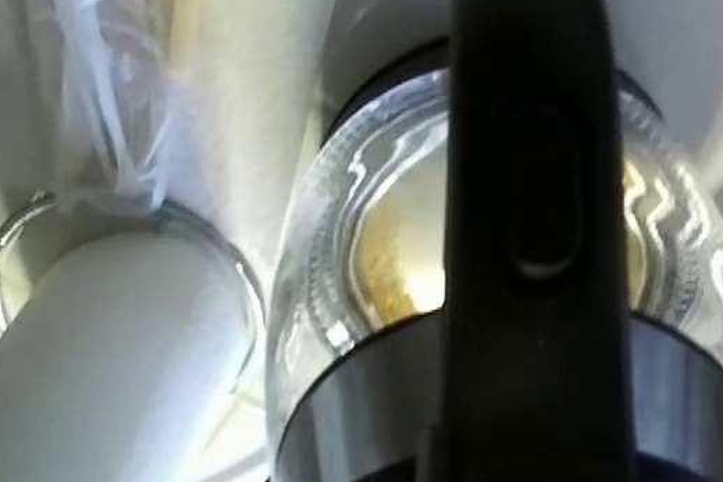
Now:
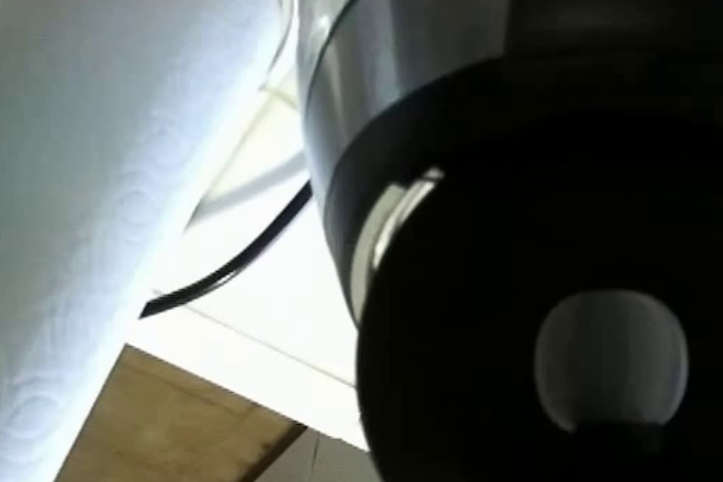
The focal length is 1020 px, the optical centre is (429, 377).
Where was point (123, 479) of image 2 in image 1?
out of view
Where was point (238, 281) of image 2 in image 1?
out of view
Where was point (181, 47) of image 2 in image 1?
[160, 382]
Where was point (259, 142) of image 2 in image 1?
[227, 437]
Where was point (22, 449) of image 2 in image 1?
out of view
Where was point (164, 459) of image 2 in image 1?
out of view
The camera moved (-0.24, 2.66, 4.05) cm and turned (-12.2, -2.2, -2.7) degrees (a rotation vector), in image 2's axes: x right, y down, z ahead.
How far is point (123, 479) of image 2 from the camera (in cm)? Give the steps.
In image 1: out of view, so can't triangulate
Depth by eye ≈ 226.8 cm
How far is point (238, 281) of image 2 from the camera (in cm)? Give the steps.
In image 1: out of view, so can't triangulate
Depth by eye ≈ 55.3 cm
